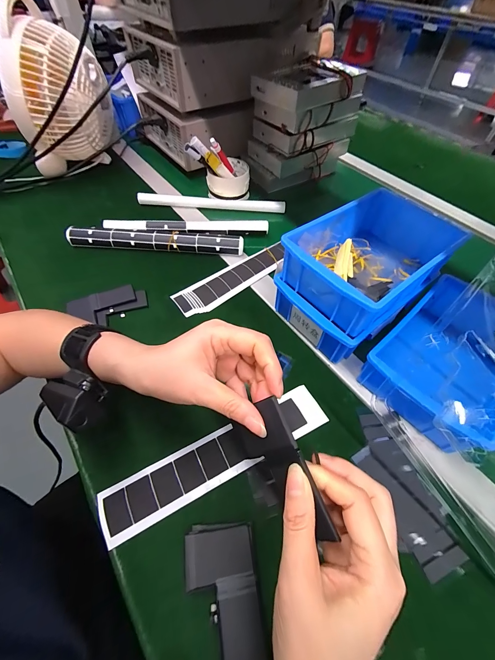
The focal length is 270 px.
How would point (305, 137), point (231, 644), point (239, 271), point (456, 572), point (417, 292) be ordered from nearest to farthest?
point (231, 644)
point (456, 572)
point (417, 292)
point (239, 271)
point (305, 137)

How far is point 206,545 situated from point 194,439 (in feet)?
0.313

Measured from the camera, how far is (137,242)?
0.466m

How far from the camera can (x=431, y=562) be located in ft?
0.827

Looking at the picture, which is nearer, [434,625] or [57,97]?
[434,625]

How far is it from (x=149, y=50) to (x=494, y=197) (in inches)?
31.75

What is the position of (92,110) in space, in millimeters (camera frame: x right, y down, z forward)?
(-293, -414, 519)

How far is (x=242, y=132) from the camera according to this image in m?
0.612

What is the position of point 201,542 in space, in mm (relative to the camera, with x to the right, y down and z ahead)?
(-41, 190, 246)

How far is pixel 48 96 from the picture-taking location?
0.486 metres

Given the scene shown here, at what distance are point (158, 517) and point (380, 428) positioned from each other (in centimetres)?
25.4

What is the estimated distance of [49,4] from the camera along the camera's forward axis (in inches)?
20.98

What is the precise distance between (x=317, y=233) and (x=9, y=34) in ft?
1.934

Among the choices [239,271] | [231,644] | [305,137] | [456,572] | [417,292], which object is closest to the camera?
[231,644]

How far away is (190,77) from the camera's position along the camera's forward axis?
0.499 metres

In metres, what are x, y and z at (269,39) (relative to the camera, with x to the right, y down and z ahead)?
(0.042, -0.550, 0.521)

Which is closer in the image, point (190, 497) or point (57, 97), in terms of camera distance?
point (190, 497)

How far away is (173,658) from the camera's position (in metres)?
0.213

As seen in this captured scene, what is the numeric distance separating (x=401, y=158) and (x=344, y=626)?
983 mm

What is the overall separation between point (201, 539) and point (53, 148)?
2.337ft

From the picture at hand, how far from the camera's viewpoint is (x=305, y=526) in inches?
6.25

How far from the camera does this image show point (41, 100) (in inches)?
19.30

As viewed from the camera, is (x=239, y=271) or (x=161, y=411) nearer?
(x=161, y=411)
